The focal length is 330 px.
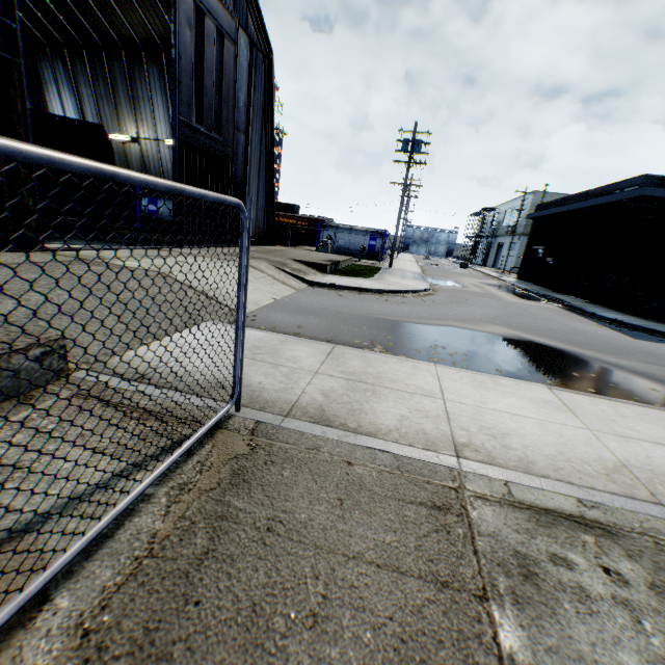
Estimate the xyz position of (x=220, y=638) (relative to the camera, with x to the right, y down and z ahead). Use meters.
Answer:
(-0.56, 1.54, 1.67)

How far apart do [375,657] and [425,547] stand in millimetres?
797

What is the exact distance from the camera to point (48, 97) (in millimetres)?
23609

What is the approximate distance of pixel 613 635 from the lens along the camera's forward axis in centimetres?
194

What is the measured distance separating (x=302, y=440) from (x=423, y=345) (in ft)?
16.6

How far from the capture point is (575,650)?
1.83 meters

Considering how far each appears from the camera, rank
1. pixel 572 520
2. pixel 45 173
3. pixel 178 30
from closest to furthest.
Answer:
pixel 572 520 < pixel 178 30 < pixel 45 173

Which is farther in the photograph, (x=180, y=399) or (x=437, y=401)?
(x=437, y=401)

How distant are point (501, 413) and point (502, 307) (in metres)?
12.2

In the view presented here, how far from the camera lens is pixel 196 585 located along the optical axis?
6.23 feet

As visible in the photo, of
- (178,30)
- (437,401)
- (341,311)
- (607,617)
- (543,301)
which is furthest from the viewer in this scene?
(543,301)

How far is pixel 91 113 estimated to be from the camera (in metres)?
23.4

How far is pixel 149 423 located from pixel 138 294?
4318mm

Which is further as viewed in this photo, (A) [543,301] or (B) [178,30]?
(A) [543,301]

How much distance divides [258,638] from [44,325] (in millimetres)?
4971

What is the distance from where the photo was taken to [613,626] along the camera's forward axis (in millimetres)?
1987

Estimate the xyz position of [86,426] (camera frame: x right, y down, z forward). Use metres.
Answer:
(-2.29, 0.88, 3.10)

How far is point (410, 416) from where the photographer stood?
160 inches

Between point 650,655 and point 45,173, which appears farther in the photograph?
point 45,173

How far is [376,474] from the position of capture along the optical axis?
2992 millimetres

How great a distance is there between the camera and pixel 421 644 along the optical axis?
176cm

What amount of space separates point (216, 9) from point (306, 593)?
798 inches

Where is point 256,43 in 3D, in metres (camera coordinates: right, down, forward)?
(-4.15, -15.73, 18.08)
